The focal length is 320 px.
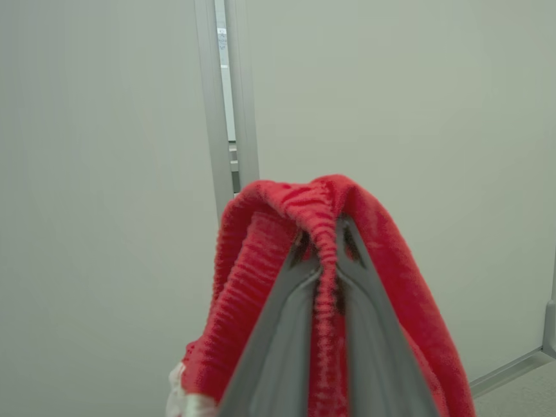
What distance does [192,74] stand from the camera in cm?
53.4

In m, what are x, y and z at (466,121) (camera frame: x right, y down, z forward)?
(0.461, -0.215, 0.715)

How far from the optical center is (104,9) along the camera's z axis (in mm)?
485

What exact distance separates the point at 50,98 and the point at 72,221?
18.3 centimetres

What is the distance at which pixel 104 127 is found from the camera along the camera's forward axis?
0.507m

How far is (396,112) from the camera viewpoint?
2.142 feet

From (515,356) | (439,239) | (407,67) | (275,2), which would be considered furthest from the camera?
(515,356)

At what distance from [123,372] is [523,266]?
41.31 inches

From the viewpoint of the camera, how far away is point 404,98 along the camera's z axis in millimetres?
654

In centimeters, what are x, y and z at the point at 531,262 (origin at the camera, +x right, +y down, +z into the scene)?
(77.9, 16.7, 87.0)

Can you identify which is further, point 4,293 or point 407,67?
point 407,67

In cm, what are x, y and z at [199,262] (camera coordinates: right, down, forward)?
(-13.6, 9.5, 57.6)

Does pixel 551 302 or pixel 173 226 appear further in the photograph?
pixel 551 302

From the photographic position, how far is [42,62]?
472 millimetres

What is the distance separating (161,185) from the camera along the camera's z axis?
54.1 centimetres

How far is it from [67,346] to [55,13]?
503 mm

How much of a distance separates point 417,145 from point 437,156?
6.8 centimetres

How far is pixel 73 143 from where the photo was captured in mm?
497

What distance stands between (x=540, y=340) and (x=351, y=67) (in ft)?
3.572

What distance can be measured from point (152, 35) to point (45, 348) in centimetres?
51.7

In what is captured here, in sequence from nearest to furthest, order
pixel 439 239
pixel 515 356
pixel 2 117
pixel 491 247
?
pixel 2 117 < pixel 439 239 < pixel 491 247 < pixel 515 356

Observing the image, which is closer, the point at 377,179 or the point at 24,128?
the point at 24,128

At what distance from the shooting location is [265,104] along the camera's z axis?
22.47 inches
